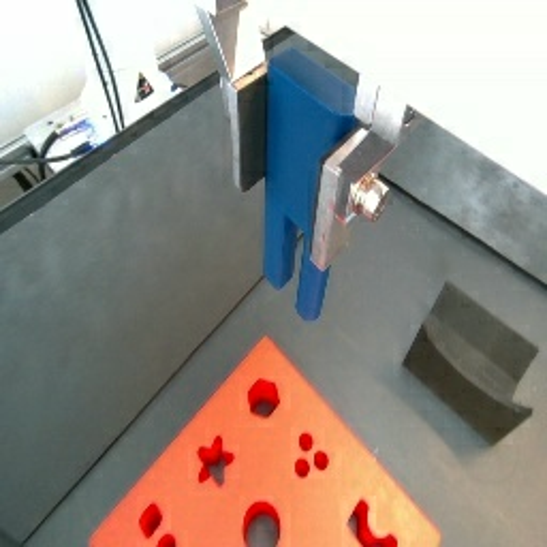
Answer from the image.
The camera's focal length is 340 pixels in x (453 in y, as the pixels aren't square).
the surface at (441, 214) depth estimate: 55.6 cm.
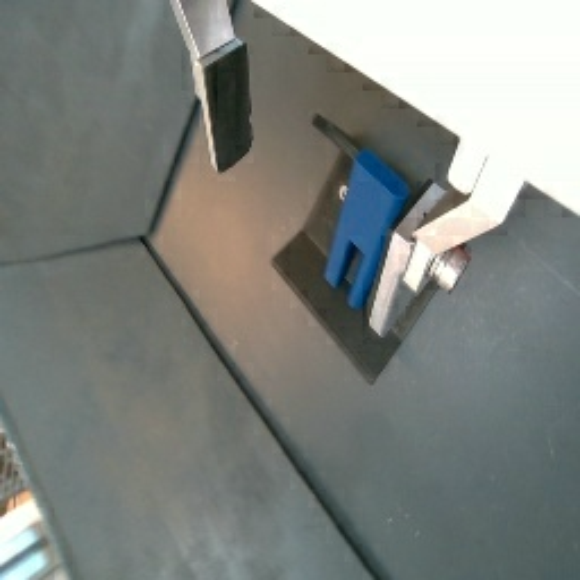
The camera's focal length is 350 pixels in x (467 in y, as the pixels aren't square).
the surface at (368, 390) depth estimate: 32.5 cm.
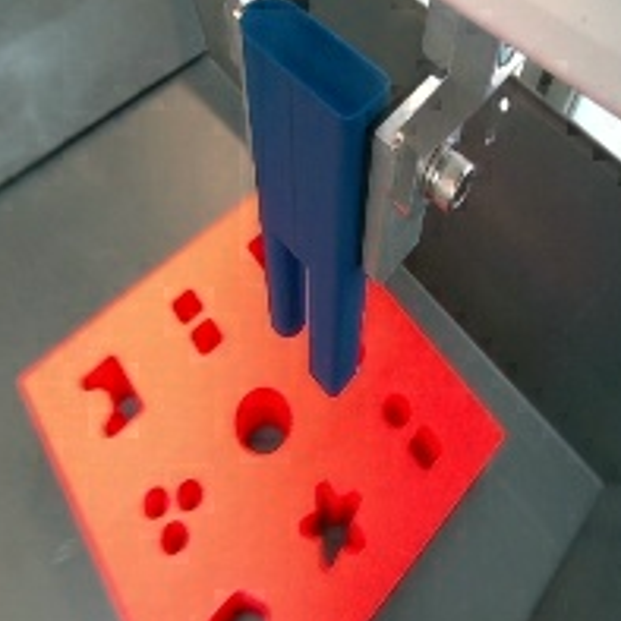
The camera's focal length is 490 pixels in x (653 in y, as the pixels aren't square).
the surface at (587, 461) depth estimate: 36.6 cm.
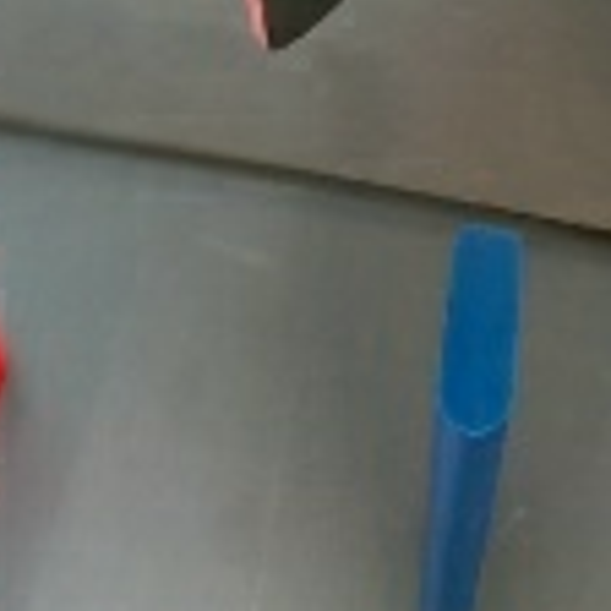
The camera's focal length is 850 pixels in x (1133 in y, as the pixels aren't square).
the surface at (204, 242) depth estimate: 31.6 cm.
